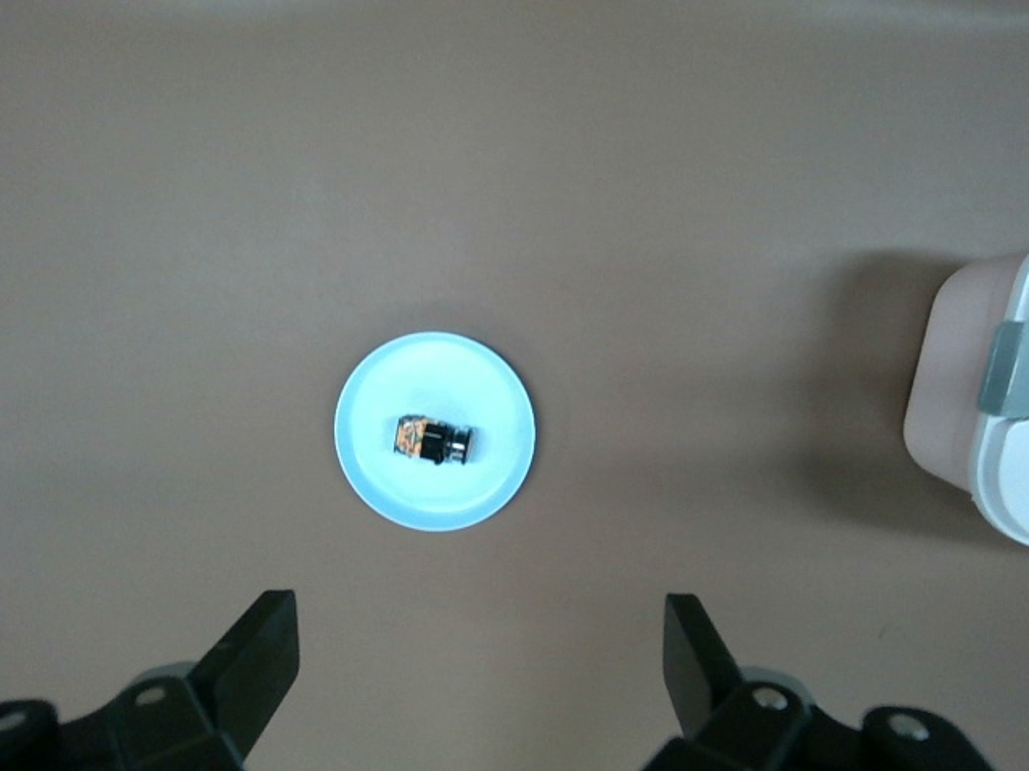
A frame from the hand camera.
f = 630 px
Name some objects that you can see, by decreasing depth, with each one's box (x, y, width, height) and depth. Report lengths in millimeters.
1. light blue plate: [334, 332, 201, 200]; 583 mm
2. white plastic container: [904, 255, 125, 290]; 456 mm

